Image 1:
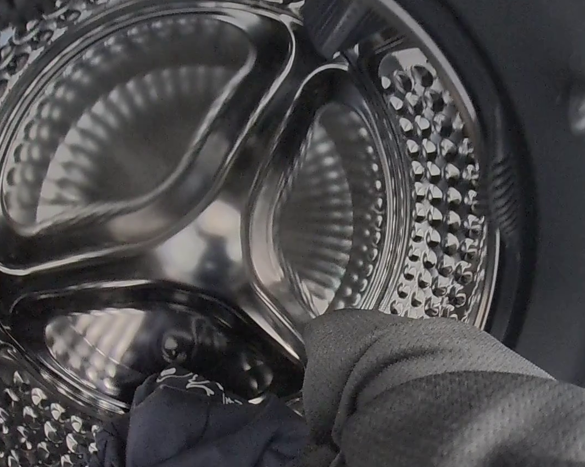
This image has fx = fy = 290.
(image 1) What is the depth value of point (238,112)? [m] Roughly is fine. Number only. 0.29
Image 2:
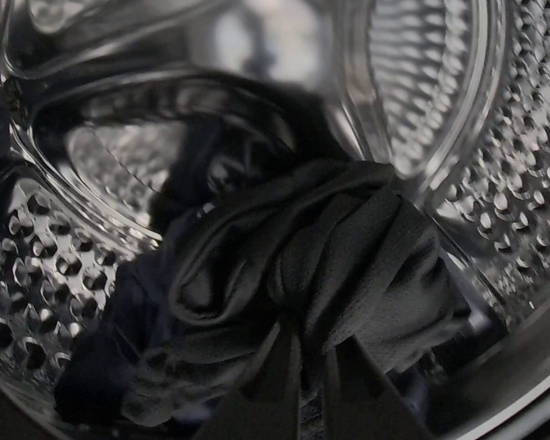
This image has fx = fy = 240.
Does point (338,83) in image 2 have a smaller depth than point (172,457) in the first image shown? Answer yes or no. yes
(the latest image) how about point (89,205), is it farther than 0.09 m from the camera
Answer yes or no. yes
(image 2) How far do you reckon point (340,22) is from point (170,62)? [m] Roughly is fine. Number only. 0.12
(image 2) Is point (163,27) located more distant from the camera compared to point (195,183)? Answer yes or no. no
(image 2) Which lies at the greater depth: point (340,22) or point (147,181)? point (147,181)
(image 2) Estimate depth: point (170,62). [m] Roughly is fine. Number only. 0.14
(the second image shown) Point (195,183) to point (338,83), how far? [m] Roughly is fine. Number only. 0.17
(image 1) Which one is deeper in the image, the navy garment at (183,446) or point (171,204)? point (171,204)
